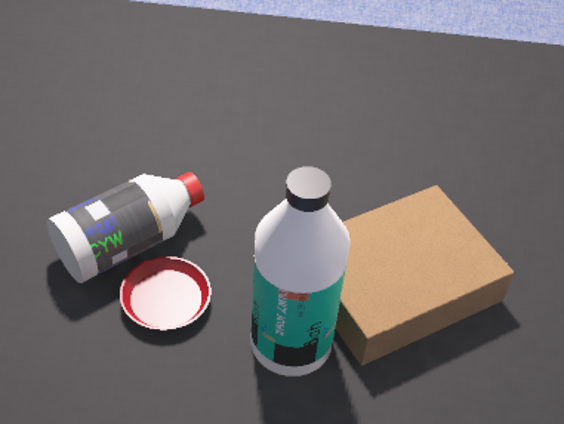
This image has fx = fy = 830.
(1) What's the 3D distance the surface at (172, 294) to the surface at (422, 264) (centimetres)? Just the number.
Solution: 21.9
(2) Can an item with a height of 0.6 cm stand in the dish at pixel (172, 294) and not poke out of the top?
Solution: Yes.
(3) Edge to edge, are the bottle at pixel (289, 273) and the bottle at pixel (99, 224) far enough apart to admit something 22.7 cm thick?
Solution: No.
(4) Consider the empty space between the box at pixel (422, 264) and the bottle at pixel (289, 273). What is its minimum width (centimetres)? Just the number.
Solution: 0.5
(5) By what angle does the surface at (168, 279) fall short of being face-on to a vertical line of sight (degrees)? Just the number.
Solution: 0
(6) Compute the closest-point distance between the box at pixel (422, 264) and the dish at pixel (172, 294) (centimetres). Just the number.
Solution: 8.0
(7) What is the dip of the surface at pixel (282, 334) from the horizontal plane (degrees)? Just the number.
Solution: 90
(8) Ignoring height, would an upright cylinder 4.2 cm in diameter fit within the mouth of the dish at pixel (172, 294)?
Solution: Yes.
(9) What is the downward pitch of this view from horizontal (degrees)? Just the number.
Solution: 48
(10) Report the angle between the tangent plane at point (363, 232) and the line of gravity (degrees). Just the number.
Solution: 90
